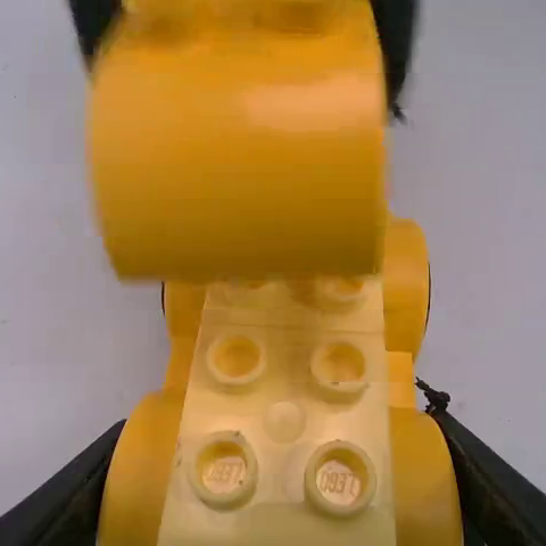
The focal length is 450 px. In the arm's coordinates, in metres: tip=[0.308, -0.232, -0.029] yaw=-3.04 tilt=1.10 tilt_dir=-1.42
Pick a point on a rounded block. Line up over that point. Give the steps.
Rounded block: pixel (243, 159)
Going straight down, the gripper lands at: (278, 438)
Offset right in the picture ~ 0.003 m
Offset up in the picture ~ 0.009 m
Picture right, in the arm's axes = (cos(yaw), sin(yaw)) = (cos(-3.04), sin(-3.04)) = (-0.995, -0.101)
Picture up, in the arm's axes = (-sin(yaw), cos(yaw)) = (0.101, -0.995)
Move = offset right * picture right + offset up * picture up = 0.003 * (-0.995, -0.101) + 0.009 * (0.101, -0.995) = (-0.002, -0.009) m
Target = tip + move = (0.308, -0.232) + (-0.002, -0.009) = (0.306, -0.241) m
Distance to move = sqrt((-0.002)**2 + (-0.009)**2) = 0.009 m
Lined up to begin with (within 0.02 m)? 0.009 < 0.02, so yes
